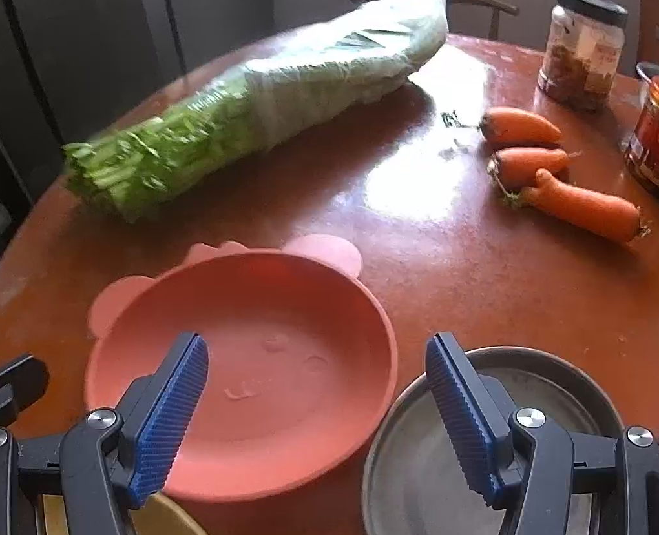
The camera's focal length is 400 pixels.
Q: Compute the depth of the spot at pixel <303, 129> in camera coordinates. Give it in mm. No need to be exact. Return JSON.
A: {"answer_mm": 332}
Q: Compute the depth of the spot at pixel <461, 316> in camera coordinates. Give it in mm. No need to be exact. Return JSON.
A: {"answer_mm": 227}
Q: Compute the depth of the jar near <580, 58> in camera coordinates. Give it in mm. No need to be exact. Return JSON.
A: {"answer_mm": 346}
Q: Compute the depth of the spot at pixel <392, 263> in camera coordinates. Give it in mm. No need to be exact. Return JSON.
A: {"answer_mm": 254}
